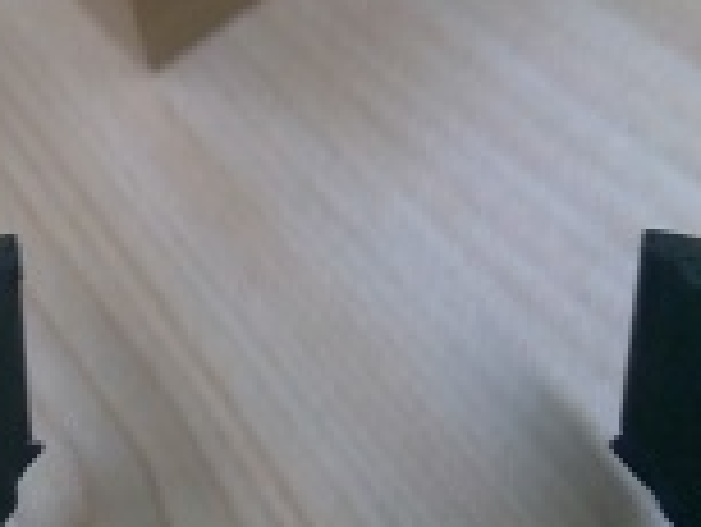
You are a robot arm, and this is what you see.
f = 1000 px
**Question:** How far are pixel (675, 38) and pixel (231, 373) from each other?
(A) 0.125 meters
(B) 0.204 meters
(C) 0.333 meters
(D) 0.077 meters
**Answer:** (D)

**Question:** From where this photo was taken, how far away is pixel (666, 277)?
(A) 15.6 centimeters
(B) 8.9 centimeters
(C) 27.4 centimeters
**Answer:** (B)

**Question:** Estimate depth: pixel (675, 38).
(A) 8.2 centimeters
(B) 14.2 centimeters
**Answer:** (B)

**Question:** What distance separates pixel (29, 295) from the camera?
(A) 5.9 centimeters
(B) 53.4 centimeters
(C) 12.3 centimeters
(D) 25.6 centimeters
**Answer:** (C)

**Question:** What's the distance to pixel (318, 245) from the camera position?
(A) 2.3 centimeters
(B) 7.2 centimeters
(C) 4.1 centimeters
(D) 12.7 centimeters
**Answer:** (D)

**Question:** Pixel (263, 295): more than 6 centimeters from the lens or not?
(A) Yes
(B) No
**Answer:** (A)

